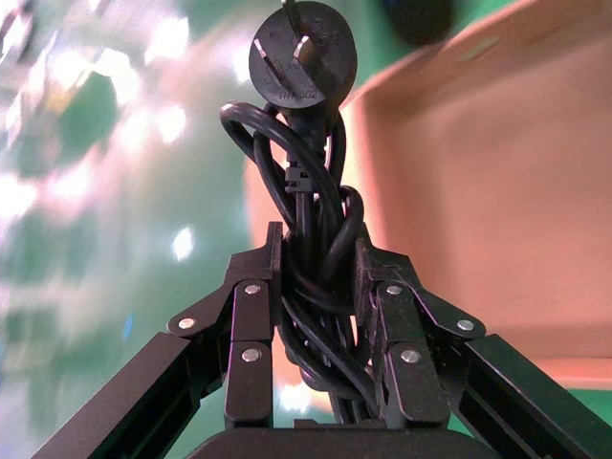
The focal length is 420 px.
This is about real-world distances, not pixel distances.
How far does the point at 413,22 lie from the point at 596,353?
30.0cm

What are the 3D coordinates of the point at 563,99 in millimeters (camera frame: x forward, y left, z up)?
(297, -181, 91)

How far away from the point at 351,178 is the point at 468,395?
11.78 inches

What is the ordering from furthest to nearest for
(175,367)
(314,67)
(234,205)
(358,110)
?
(234,205), (358,110), (314,67), (175,367)

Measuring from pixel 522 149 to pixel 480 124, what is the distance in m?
0.039

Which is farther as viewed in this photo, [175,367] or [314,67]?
[314,67]

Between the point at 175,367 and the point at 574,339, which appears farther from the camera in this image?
the point at 574,339

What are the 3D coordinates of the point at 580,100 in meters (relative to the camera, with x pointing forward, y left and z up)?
(0.290, -0.188, 0.088)

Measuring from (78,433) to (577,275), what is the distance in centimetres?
31.5

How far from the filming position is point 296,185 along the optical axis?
0.156 m

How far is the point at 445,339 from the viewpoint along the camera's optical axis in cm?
11.1

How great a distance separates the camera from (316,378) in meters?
0.157

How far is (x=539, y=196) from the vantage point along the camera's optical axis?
30.6 centimetres

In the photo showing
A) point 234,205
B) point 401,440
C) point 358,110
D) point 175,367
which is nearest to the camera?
point 401,440

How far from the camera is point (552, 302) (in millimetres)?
300

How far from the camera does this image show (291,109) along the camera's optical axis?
0.451ft

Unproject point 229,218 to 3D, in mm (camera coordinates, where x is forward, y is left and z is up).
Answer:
(567, 104, 15)

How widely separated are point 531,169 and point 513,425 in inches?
10.38

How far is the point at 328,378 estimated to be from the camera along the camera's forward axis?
0.504ft

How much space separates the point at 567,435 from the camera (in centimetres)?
7.9

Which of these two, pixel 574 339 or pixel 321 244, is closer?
pixel 321 244

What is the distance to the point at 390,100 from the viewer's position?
374mm

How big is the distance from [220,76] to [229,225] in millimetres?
210
